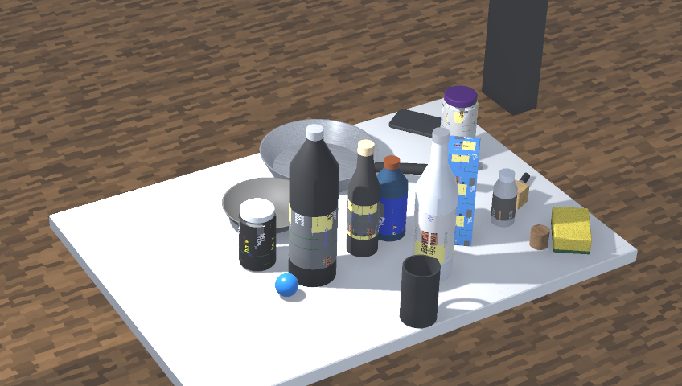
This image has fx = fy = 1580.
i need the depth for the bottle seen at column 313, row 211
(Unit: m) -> 2.79m
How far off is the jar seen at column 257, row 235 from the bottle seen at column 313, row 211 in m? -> 0.13m
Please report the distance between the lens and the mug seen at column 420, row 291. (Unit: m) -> 2.74m
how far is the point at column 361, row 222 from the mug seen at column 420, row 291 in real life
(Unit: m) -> 0.23m
